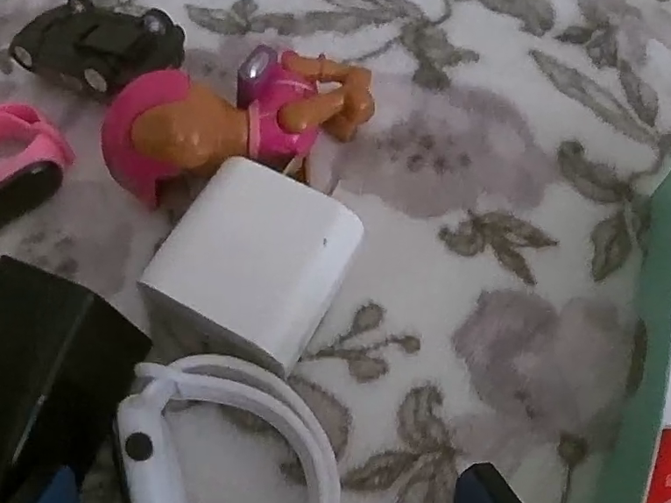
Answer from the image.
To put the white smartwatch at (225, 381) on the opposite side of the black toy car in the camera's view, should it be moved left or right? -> Left.
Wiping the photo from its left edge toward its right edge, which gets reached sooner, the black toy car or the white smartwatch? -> The black toy car.
